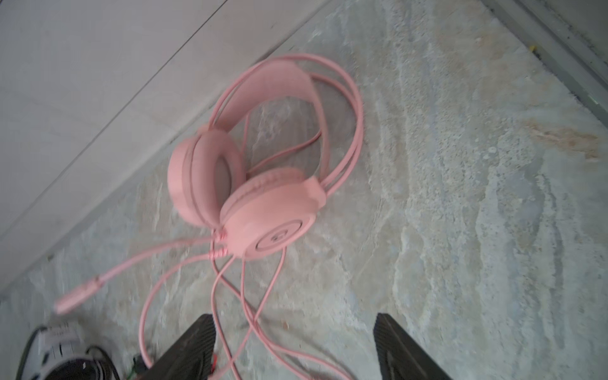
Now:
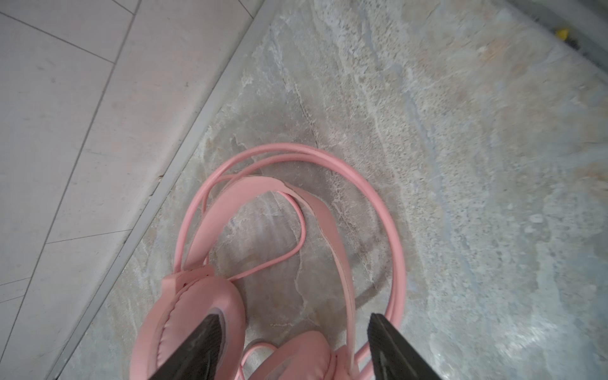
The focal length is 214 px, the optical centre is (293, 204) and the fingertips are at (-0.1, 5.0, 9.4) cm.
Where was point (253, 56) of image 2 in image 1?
[326, 18]
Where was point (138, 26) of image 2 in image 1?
out of view
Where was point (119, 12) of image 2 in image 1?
out of view
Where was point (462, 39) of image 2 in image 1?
[467, 31]
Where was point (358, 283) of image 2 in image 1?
[358, 184]
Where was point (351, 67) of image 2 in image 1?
[392, 36]
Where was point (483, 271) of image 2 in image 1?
[450, 183]
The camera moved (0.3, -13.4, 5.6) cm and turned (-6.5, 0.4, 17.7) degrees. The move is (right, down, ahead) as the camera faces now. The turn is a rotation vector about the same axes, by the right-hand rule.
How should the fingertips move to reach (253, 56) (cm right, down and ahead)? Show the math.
Match in image 1: (326, 18)
Lens distortion: small, but non-square pixels can throw off triangulation
Depth by eye ≈ 19.9 cm
Right of the camera ≈ -3.7 cm
Down from the camera ≈ -12.9 cm
From the fingertips = (right, down, depth) − fingertips = (-3.7, -12.9, 19.9) − (-0.1, 5.0, 9.4) = (-3.6, -17.9, 10.5) cm
Is that point where the fingertips would close? no
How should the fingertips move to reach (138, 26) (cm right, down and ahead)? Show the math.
Match in image 1: out of view, so can't triangulate
Depth by eye ≈ 16.0 cm
Right of the camera ≈ -11.5 cm
Down from the camera ≈ -12.5 cm
From the fingertips = (right, down, depth) − fingertips = (-11.5, -12.5, 16.0) − (-0.1, 5.0, 9.4) = (-11.4, -17.5, 6.6) cm
Is that point where the fingertips would close? no
